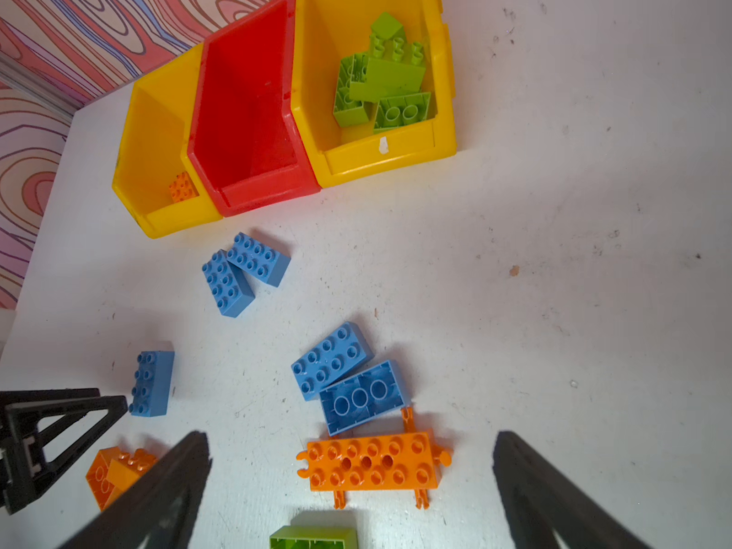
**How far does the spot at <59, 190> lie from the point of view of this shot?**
21.6 in

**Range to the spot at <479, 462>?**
8.4 in

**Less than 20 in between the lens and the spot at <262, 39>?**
yes

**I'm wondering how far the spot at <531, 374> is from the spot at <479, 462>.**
2.6 in

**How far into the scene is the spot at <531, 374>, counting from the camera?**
8.5 in

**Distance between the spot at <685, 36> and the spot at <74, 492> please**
27.9 in

